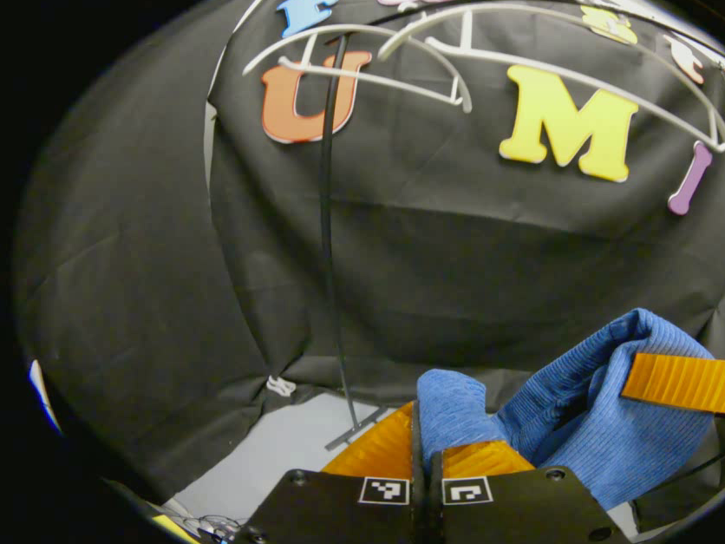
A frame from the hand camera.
Input: What is the distance between the camera and the pale floor located at (283, 452)?
Output: 76.3 centimeters.
Input: What is the distance between the camera and the rail stand located at (327, 252)?
Output: 52.6 centimeters.
Input: What is the distance between the camera and pixel (299, 153)?
Output: 60.7 centimeters.
Input: What is the distance between the camera and pixel (436, 484)?
Output: 5.8 centimeters.
Input: What is the distance between the camera and pixel (220, 379)?
Output: 84.3 centimeters.
Input: What is the distance between the camera and pixel (360, 422)?
Output: 85.7 centimeters.
